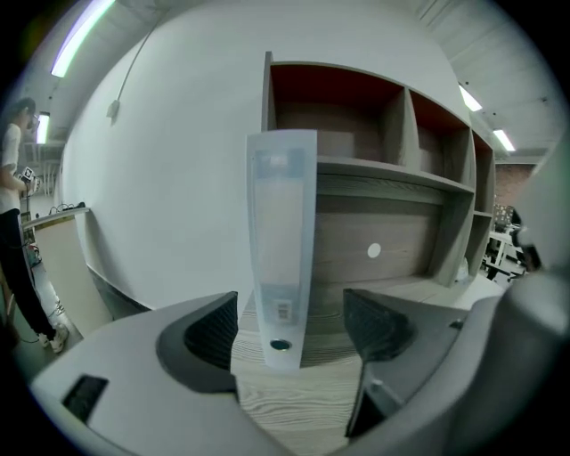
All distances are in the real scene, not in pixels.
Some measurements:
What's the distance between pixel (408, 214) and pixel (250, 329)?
55.9cm
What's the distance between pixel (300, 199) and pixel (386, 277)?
50.5cm
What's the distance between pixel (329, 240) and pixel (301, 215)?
30.7cm
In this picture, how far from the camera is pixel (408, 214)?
35.2cm
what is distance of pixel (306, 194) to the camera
10.2cm
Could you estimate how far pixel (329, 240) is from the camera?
38.6cm
